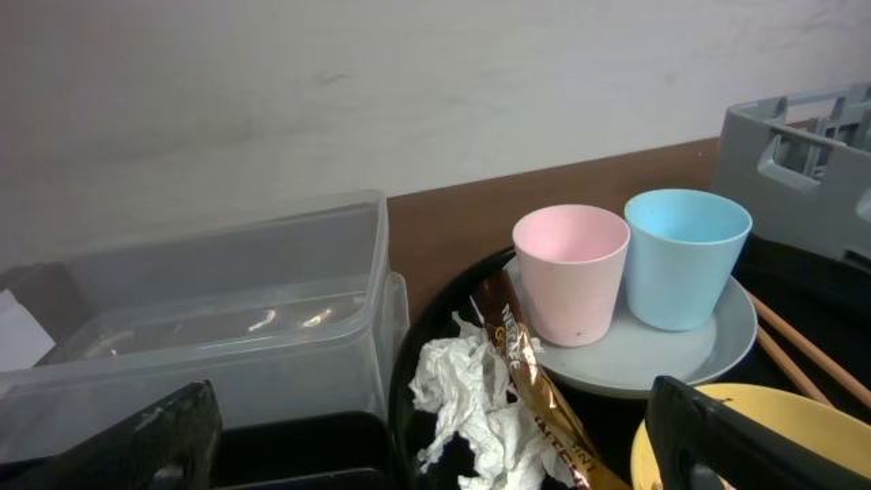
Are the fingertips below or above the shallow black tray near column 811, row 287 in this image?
below

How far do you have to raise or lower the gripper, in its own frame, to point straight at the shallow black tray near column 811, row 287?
10.8 cm down

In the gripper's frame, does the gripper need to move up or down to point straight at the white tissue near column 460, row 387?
down

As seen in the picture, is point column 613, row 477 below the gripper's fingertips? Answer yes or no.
yes

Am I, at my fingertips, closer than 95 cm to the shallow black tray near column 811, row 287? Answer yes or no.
yes

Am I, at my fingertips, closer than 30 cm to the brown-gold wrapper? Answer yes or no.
yes

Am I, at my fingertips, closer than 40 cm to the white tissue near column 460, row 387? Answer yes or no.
yes

